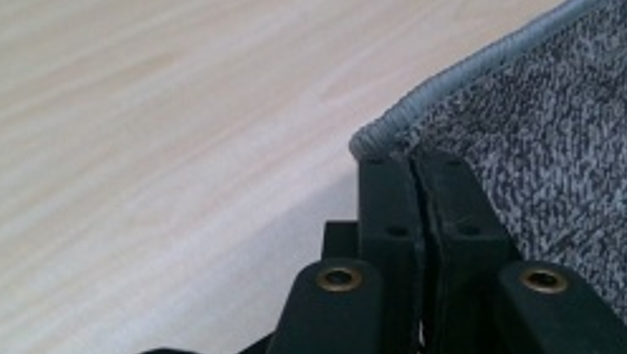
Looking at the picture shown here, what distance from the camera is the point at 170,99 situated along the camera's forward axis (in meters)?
0.223

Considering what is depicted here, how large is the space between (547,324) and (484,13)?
0.673 feet

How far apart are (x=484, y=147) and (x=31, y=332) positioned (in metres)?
0.151

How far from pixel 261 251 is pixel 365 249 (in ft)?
0.363

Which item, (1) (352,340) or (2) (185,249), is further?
(2) (185,249)

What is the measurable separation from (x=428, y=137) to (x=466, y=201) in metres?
0.019

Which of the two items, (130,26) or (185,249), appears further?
(130,26)

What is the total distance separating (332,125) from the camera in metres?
0.212

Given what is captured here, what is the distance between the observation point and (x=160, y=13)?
248 millimetres

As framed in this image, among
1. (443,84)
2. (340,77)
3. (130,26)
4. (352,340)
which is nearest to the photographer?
(352,340)

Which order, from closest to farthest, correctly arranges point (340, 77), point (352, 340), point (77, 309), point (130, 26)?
1. point (352, 340)
2. point (77, 309)
3. point (340, 77)
4. point (130, 26)

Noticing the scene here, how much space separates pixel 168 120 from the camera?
0.714 ft

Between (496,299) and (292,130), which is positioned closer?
(496,299)

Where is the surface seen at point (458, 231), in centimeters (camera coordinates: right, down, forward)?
(2.1, 0.8, 7.9)

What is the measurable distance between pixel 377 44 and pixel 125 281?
13.6 cm

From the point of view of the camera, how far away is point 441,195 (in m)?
0.088

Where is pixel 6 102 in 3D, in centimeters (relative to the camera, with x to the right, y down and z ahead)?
(-12.0, -3.0, 22.6)

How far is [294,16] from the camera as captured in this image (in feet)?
0.800

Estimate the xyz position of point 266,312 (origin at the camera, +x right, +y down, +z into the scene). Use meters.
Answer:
(-0.014, 0.043, 0.177)

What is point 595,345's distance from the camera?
0.192 feet

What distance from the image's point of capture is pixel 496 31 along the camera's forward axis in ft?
0.766

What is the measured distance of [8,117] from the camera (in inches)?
8.75

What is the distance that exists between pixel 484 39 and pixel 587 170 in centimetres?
13.5
